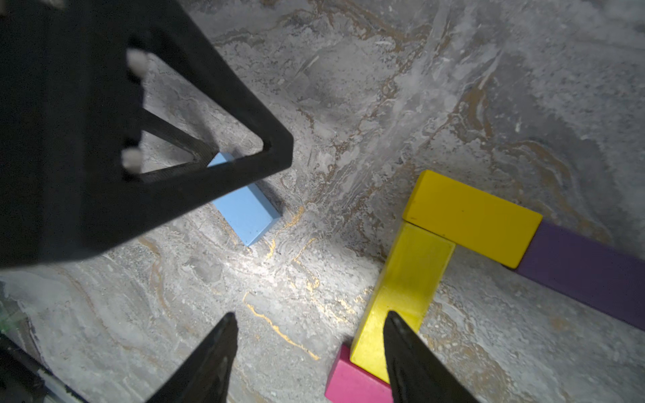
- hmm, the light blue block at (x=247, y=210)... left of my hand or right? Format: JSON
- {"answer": "left"}
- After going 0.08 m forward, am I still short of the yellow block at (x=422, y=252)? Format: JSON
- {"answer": false}
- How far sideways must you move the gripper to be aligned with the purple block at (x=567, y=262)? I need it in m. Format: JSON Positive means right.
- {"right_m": 0.131}
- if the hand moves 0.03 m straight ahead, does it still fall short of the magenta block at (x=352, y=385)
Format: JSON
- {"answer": false}
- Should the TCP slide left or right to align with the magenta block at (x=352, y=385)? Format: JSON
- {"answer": "right"}
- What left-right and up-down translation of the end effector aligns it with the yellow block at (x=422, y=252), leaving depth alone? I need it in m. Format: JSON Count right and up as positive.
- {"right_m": 0.063, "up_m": 0.002}
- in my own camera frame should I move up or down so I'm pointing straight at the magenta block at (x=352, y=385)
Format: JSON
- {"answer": "down"}
